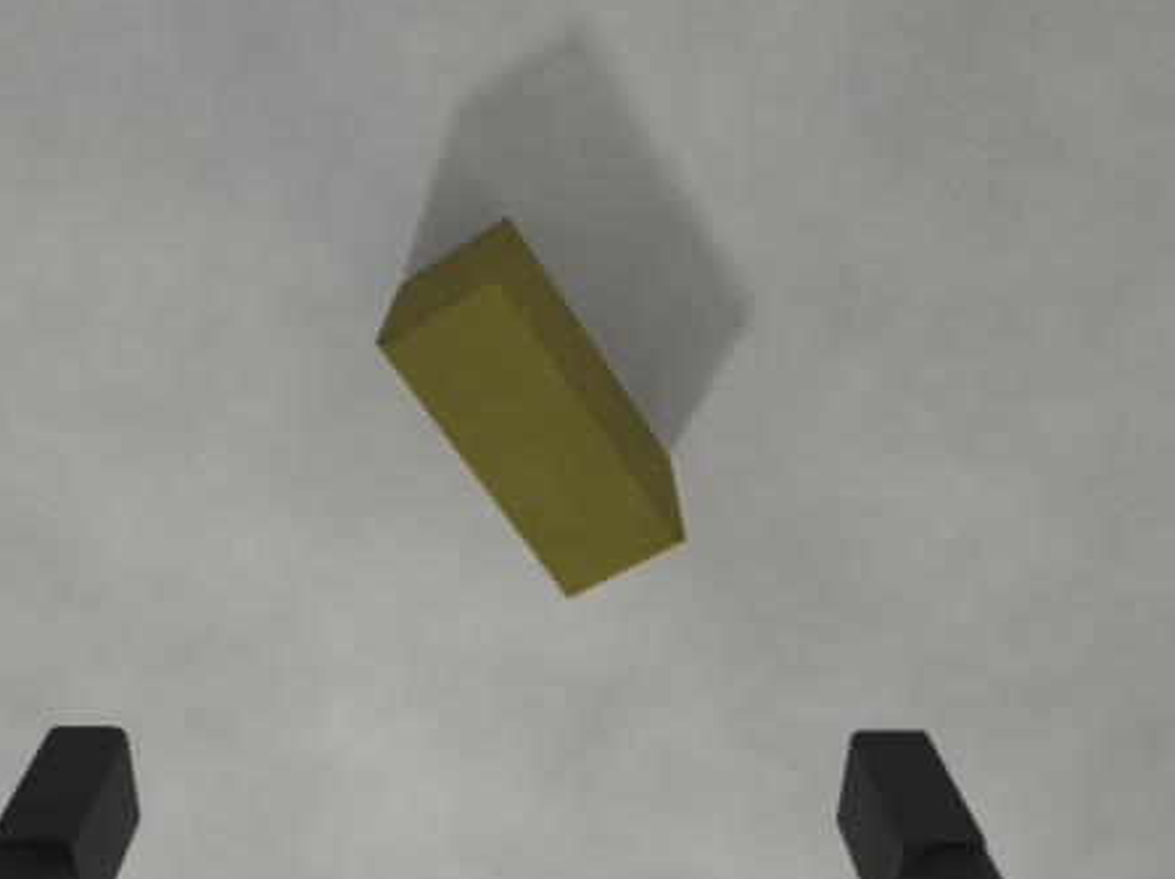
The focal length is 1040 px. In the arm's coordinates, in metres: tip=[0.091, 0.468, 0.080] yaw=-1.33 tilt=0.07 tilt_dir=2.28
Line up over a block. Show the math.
Block: pixel (534, 410)
Spot straight below the gripper: (517, 444)
Gap right in the image ≈ 0.003 m
Gap up in the image ≈ 0.008 m
Image right, in the arm's axes = (cos(yaw), sin(yaw)) = (cos(-1.33), sin(-1.33)) = (0.238, -0.971)
Image up, in the arm's axes = (-sin(yaw), cos(yaw)) = (0.971, 0.238)
Move = gap right × image right + gap up × image up = 0.003 × (0.238, -0.971) + 0.008 × (0.971, 0.238) = (0.008, -0.001) m
Target = tip + move = (0.091, 0.468) + (0.008, -0.001) = (0.099, 0.467) m
Length of the move = √(0.008² + (-0.001)²) = 0.008 m
Lined up already (within 0.02 m)? 0.008 < 0.02, so yes
